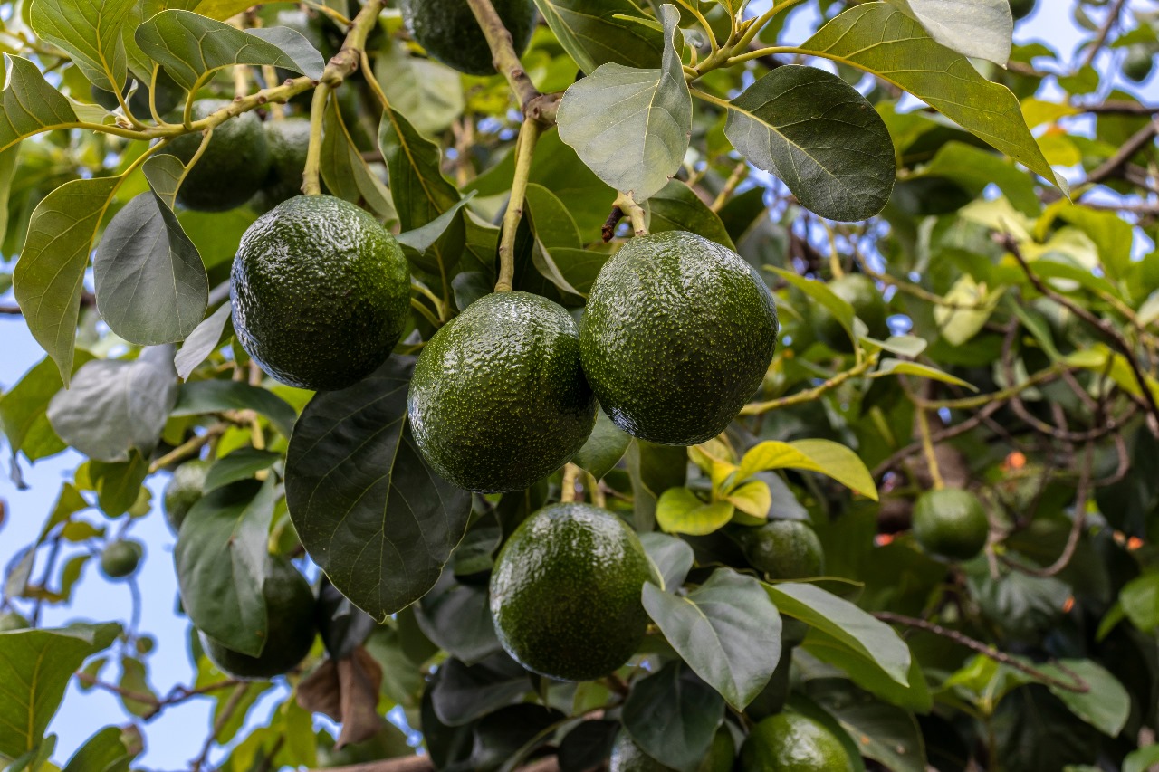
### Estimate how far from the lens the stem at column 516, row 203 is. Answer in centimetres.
63 cm

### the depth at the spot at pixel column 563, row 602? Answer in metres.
0.67 m

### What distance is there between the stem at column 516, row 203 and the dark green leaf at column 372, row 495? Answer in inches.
6 in

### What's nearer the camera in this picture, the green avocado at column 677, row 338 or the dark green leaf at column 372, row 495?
The green avocado

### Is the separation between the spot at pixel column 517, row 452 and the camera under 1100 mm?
Yes

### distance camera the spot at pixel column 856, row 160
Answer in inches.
24 in

